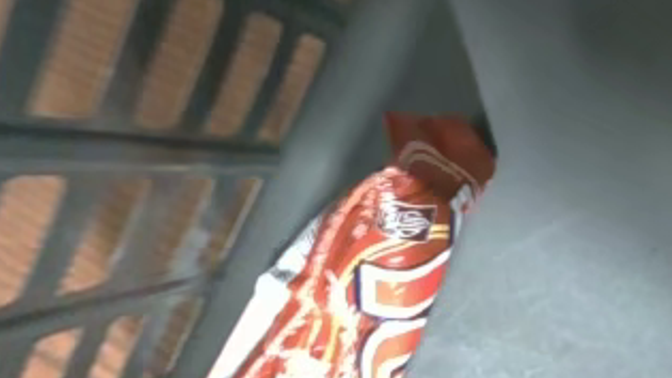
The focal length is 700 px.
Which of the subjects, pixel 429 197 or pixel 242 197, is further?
pixel 242 197

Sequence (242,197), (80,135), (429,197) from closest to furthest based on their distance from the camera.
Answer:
(80,135) < (429,197) < (242,197)

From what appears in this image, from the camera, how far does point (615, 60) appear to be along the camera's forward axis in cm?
16.2

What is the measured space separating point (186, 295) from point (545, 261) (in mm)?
87

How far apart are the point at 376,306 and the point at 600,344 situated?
55mm

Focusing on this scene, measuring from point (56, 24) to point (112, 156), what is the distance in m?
0.030

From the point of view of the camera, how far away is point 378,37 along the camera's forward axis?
174 mm

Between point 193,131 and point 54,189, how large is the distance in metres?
0.034

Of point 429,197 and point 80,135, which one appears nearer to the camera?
point 80,135

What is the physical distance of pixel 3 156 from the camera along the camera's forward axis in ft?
0.305

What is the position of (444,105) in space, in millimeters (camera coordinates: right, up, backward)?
(26, 20, -173)

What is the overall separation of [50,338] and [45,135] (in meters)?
0.046

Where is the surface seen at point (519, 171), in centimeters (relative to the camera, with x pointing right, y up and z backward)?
(4.3, 0.4, -16.9)

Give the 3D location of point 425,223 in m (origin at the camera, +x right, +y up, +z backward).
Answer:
(0.019, -0.007, -0.148)

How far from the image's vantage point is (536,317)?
170mm

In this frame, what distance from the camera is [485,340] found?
0.569ft

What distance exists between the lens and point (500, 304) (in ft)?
0.563

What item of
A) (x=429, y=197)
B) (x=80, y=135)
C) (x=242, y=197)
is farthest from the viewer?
(x=242, y=197)

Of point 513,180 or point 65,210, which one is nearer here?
point 65,210

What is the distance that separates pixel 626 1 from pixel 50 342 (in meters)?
0.142

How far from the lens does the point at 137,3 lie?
10.2 cm

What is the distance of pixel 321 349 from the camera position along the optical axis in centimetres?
16.6

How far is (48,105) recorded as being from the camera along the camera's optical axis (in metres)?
0.096
